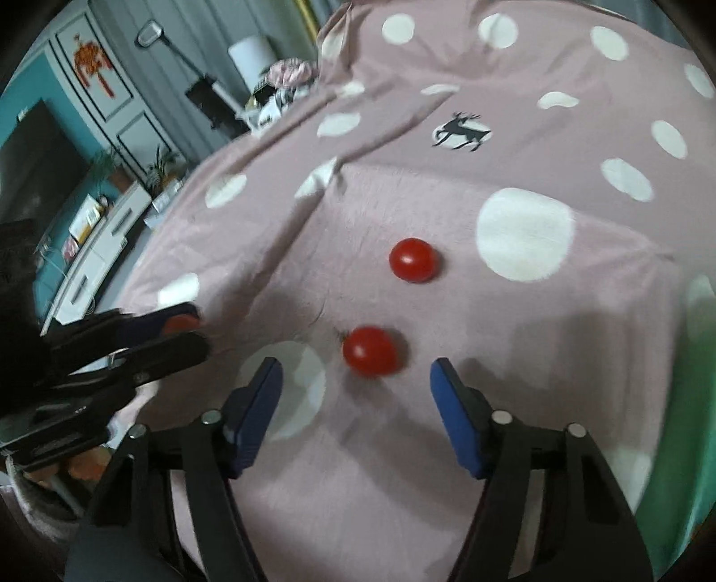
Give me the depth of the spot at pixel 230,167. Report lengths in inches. Roughly 14.3 in.
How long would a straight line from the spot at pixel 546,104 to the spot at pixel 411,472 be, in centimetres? That's roughly 45.2 cm.
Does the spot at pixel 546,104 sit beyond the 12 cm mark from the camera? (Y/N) Y
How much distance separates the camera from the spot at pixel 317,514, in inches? Somewhere near 4.5 in.
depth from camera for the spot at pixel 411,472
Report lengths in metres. It's 0.117 m away.
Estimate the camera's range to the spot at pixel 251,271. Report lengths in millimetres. The depth is 193 mm.
